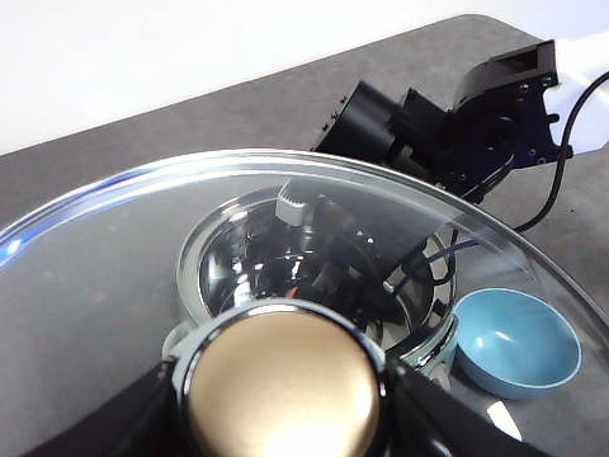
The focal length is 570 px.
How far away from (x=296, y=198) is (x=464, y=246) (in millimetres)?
67

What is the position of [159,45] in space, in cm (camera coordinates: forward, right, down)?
(87.5, -21.9, -27.5)

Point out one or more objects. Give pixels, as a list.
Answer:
- steamer [234,243]
- glass lid [56,333]

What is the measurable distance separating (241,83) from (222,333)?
928mm

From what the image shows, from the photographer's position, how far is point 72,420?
184 mm

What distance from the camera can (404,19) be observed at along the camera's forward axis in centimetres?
113.1

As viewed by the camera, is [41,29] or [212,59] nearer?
[41,29]

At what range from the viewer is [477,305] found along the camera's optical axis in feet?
1.927

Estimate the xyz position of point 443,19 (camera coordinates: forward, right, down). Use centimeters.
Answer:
(118.9, 27.6, -41.6)

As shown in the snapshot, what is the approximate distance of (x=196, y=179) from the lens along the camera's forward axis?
0.214m

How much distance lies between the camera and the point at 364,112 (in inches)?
16.26

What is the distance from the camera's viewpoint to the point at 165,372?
115mm

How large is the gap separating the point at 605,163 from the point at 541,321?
0.368m

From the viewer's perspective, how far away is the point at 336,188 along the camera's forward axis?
22.8 cm

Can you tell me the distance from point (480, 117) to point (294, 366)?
1.034 feet

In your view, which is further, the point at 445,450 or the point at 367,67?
the point at 367,67

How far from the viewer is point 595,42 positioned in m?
0.368

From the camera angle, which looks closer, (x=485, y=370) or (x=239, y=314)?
(x=239, y=314)
